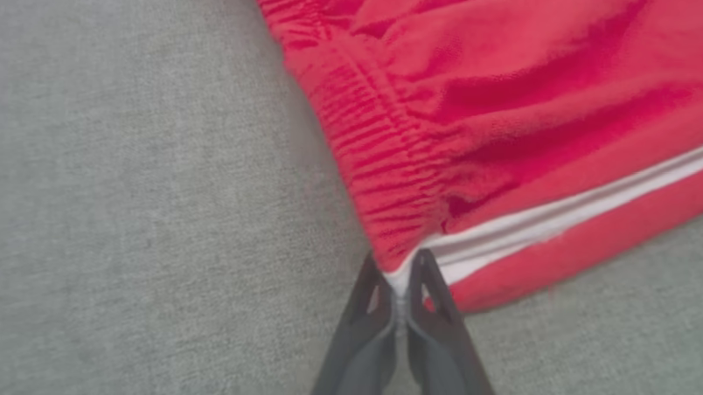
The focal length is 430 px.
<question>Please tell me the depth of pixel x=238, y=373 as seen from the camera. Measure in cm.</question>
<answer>I'd say 10.8 centimetres.</answer>
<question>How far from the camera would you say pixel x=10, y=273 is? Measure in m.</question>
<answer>About 0.121 metres.</answer>
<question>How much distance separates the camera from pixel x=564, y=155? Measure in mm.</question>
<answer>Estimated at 120 millimetres.</answer>
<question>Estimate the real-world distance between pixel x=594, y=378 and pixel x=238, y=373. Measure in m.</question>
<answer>0.091 metres or so.</answer>
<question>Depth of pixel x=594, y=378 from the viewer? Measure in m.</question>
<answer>I'd estimate 0.107 metres.</answer>
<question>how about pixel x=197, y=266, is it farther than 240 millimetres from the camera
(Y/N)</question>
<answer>N.</answer>
